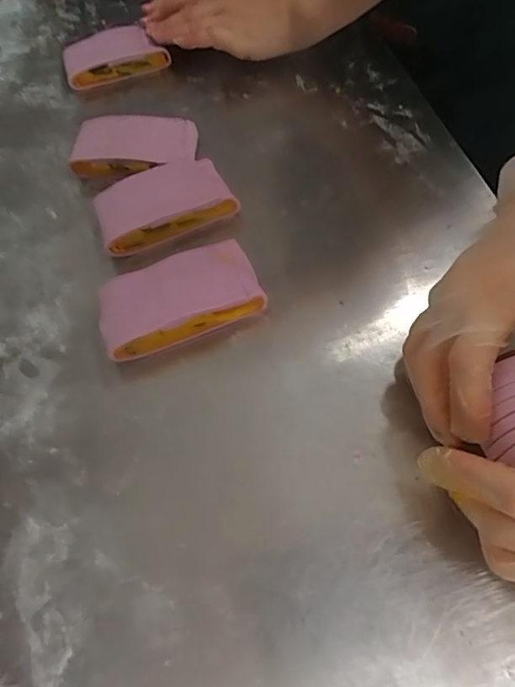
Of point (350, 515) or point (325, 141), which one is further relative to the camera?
point (325, 141)

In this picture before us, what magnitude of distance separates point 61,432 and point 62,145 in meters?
0.29

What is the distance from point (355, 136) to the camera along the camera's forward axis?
43.8cm

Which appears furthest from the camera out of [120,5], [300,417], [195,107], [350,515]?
[120,5]

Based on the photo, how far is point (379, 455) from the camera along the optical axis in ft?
0.93

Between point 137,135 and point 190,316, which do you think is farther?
point 137,135

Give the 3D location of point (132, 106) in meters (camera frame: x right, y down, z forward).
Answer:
(-0.126, -0.240, 0.483)

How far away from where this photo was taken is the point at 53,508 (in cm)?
27.2

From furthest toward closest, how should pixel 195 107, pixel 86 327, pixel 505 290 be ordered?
1. pixel 195 107
2. pixel 86 327
3. pixel 505 290

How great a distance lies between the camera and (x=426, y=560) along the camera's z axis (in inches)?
9.91

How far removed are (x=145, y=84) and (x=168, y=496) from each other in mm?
430

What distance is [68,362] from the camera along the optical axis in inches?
12.74

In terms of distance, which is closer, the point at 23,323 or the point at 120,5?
the point at 23,323

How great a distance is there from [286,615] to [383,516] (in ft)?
0.24

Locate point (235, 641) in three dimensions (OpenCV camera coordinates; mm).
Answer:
(-11, 148, 238)

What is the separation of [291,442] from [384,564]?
0.276ft

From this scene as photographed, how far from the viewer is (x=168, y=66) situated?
50.8 cm

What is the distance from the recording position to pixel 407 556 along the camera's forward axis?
253mm

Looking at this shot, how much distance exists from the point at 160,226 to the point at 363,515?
0.25 m

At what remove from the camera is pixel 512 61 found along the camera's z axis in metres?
0.53

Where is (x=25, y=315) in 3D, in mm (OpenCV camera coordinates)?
(-168, -20, 347)

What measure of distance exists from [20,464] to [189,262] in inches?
6.59

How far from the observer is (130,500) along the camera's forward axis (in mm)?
275
